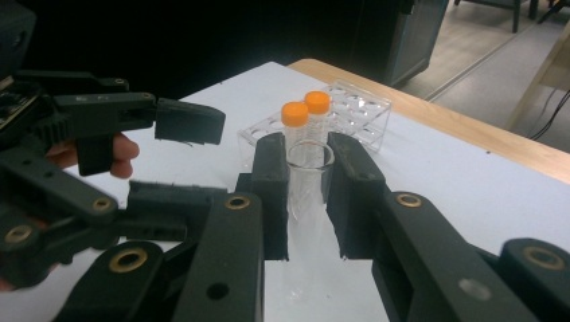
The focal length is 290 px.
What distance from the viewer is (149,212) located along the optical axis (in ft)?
0.352

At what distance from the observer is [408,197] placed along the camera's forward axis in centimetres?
7.4

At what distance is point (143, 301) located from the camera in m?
0.047

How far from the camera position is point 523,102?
1.307 meters

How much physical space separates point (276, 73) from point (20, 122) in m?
0.456

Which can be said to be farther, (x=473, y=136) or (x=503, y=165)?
(x=473, y=136)

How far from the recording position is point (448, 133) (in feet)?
1.410

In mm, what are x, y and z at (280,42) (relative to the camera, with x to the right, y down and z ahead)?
(-21, -563, 1381)

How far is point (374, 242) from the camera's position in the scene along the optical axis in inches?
3.16

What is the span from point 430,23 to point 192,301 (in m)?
1.981

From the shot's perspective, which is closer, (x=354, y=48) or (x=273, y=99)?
(x=273, y=99)

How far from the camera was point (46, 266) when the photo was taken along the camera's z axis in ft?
0.292

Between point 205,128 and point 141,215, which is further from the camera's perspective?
point 205,128

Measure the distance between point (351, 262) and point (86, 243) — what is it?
0.216 m

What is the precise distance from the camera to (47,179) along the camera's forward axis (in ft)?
0.330

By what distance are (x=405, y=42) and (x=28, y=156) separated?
1727 millimetres

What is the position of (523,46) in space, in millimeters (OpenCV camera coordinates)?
(2006, -965, 2437)
